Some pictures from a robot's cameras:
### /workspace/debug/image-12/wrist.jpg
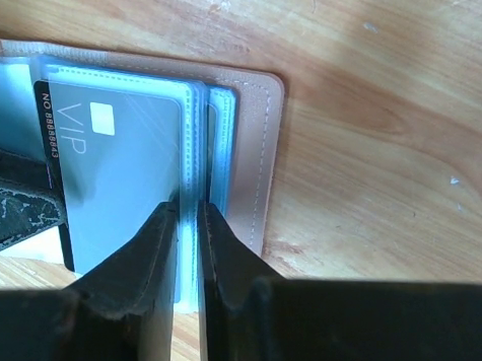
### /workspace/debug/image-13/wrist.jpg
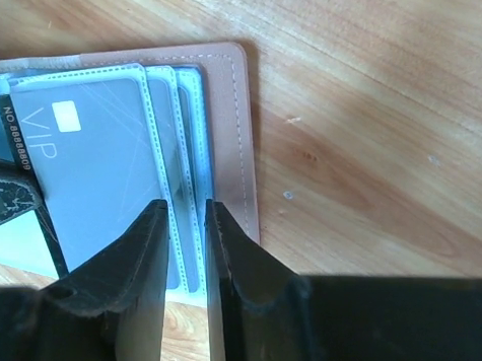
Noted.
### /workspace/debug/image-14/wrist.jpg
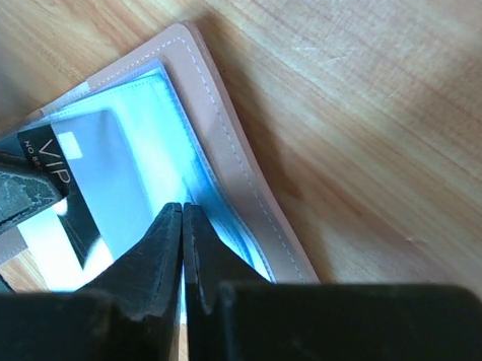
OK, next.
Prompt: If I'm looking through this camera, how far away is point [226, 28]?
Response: approx. 11.6 cm

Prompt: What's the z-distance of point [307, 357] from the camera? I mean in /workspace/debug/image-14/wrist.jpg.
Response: approx. 3.2 cm

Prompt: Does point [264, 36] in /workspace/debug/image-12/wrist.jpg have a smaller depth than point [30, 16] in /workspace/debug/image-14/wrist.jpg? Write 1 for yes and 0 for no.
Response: 1

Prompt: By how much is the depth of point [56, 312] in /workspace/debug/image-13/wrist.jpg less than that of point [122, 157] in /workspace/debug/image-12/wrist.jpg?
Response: 10.5 cm

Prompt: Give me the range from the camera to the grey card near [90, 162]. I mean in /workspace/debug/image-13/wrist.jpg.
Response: approx. 15.2 cm

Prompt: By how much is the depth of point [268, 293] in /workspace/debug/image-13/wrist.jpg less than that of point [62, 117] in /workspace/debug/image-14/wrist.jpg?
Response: 8.2 cm

